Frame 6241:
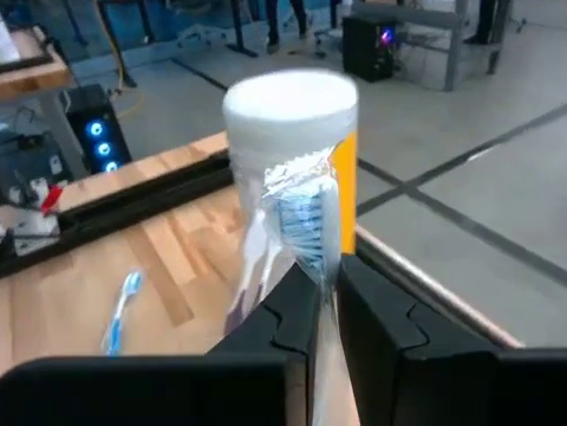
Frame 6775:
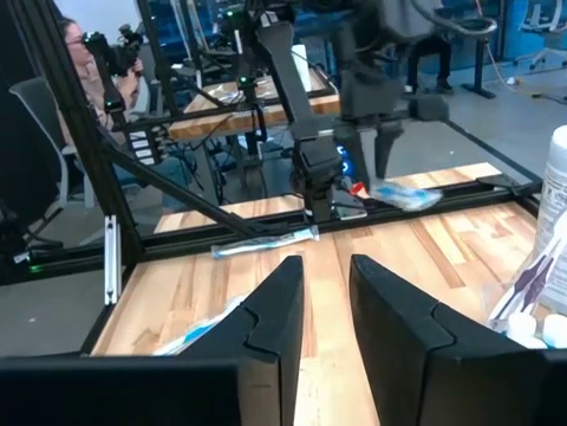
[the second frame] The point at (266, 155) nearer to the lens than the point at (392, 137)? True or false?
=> False.
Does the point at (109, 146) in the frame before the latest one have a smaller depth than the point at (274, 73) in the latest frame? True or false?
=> False.
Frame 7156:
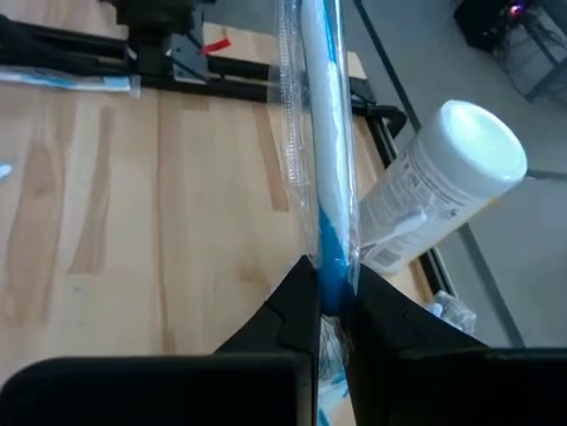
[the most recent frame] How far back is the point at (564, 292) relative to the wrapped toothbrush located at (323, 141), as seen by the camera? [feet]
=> 5.8 ft.
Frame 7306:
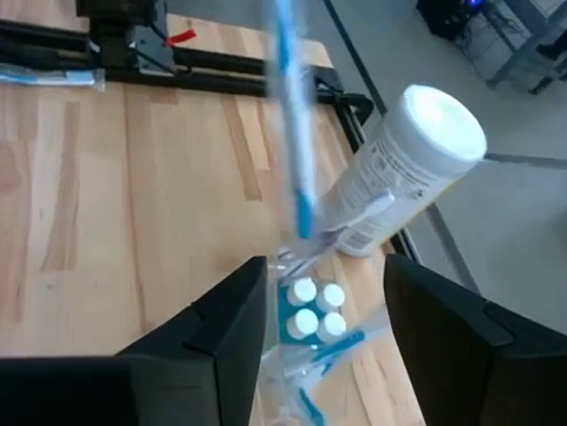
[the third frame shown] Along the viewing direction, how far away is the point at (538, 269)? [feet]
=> 6.2 ft.
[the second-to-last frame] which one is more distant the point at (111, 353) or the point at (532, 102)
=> The point at (532, 102).
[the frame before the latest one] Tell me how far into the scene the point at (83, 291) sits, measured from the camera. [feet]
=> 1.3 ft.
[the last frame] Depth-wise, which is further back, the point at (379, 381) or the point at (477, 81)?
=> The point at (477, 81).
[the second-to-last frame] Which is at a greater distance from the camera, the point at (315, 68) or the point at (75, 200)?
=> The point at (75, 200).
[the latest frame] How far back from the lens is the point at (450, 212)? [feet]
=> 6.5 ft.
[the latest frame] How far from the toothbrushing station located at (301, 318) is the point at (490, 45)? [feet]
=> 11.8 ft.
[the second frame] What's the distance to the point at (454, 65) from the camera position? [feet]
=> 15.7 ft.
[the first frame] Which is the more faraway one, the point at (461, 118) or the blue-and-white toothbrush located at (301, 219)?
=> The point at (461, 118).
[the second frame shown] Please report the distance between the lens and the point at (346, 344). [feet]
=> 1.6 ft.
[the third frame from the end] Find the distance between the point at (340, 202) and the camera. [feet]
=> 2.4 ft.
